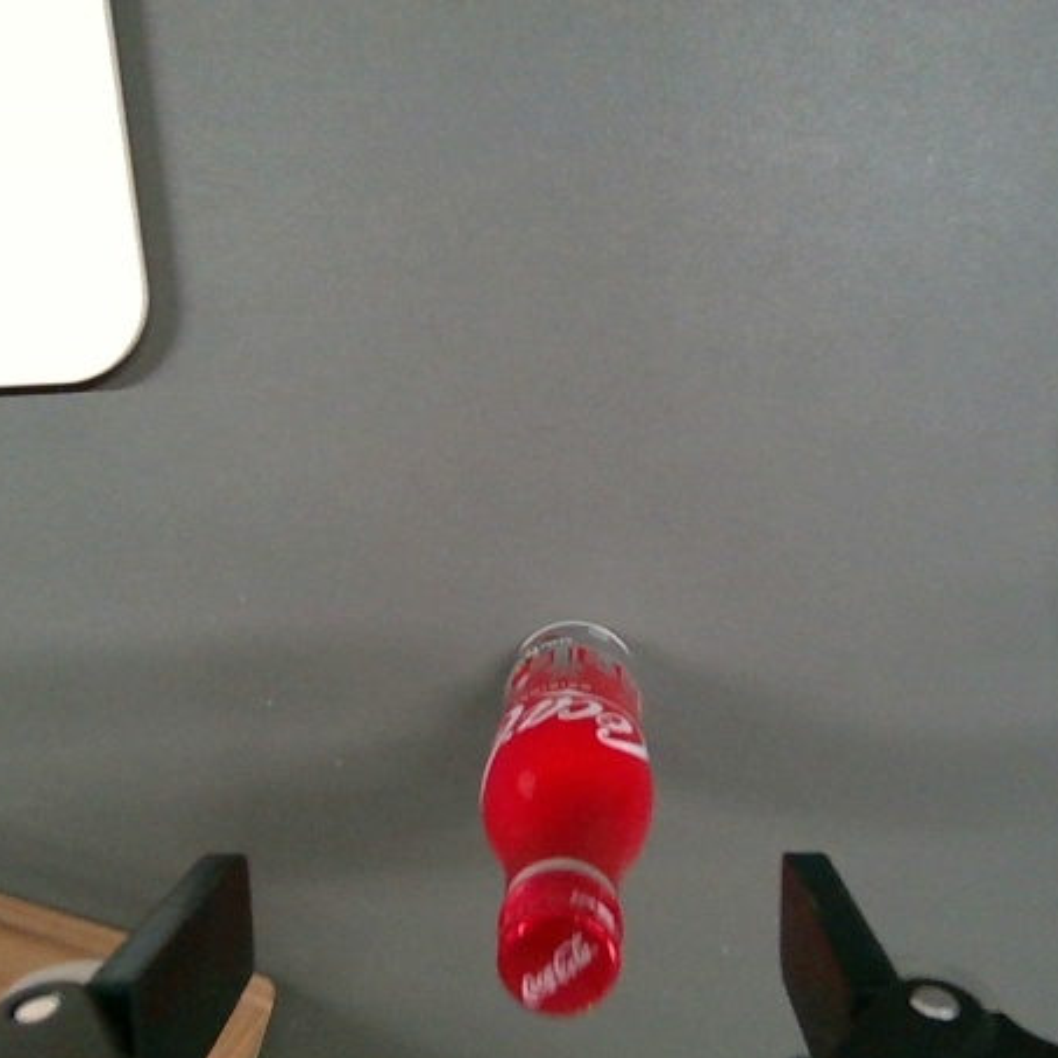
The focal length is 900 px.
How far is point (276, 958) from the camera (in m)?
0.401
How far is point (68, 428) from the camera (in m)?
0.354
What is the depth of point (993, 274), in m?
0.343
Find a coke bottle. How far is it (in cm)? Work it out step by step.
Position in the image: (566, 820)
Opposite edges: (482, 819), (652, 819)
Apparent size = 652 - 482 = 170 px
Physical size: about 4.8 cm
Distance = focal length * physical size / apparent size = 900 * 4.8 / 170 = 25.4 cm
